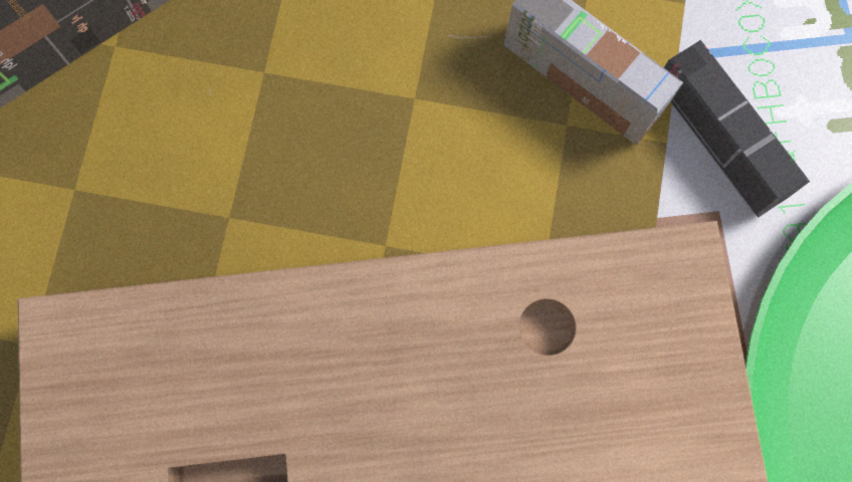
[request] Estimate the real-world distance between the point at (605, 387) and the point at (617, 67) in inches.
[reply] Roughly 4 in
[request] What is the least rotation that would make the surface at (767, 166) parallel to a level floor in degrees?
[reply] Roughly 0 deg
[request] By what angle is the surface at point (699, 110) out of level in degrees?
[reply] Roughly 89 deg
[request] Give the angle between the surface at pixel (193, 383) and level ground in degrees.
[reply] Roughly 0 deg
